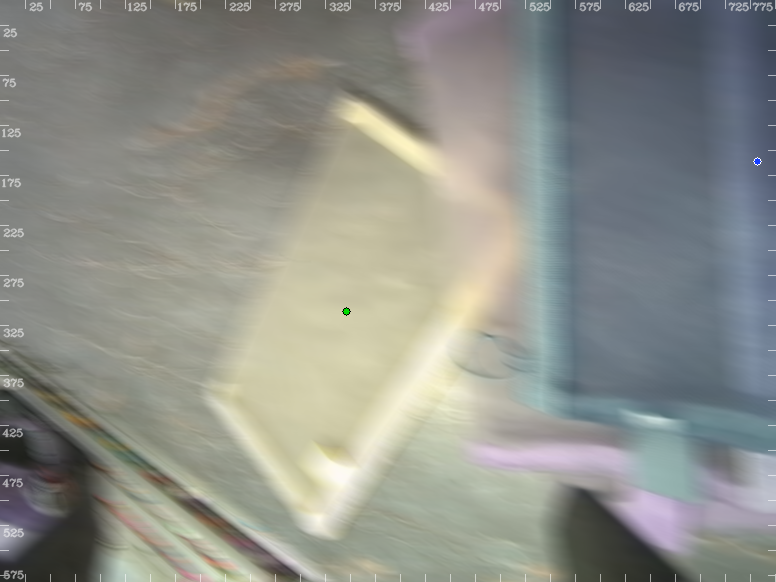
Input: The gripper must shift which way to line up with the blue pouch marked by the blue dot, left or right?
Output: Right
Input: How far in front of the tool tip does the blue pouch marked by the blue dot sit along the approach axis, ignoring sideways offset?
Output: 0.101 m
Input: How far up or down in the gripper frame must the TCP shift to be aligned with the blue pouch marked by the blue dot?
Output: 0.037 m up
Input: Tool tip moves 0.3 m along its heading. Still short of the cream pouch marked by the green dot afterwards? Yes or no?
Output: No
